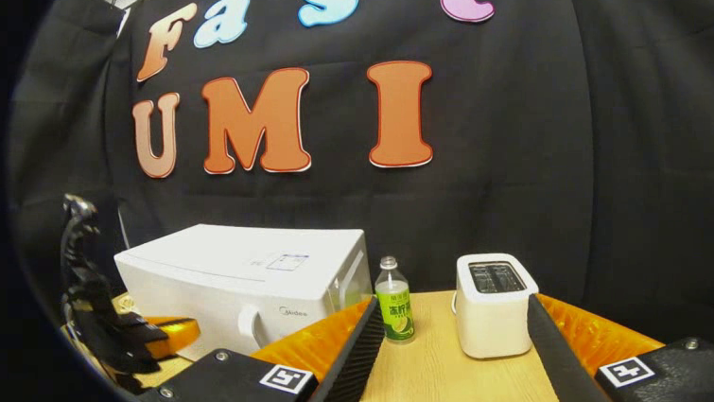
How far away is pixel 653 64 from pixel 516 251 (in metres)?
0.672

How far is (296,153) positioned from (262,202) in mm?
181

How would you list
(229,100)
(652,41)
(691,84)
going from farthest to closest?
(229,100) → (652,41) → (691,84)

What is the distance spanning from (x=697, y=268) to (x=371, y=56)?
0.989m

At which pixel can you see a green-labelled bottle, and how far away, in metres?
(392,300), 0.498 metres

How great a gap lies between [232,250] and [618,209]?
2.863 ft

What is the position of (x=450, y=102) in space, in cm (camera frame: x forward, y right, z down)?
(67.6, 22.1, -27.3)

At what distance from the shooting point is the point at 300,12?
0.698 metres

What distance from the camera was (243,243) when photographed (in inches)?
20.25

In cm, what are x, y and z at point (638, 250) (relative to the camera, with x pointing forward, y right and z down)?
(49.5, 66.5, 17.1)

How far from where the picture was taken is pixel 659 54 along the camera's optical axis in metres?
0.349

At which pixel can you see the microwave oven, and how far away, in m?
[247, 274], 0.378 m

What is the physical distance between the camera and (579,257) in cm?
68.0

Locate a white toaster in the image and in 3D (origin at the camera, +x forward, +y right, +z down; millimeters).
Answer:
[495, 305], at (383, 186, 178)

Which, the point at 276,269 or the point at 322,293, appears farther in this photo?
the point at 276,269

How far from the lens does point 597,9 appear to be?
0.492 metres

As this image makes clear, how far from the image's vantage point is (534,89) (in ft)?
2.061

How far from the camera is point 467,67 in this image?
65.3 centimetres

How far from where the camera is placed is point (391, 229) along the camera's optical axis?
0.756m

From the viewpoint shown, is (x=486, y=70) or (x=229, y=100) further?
(x=229, y=100)
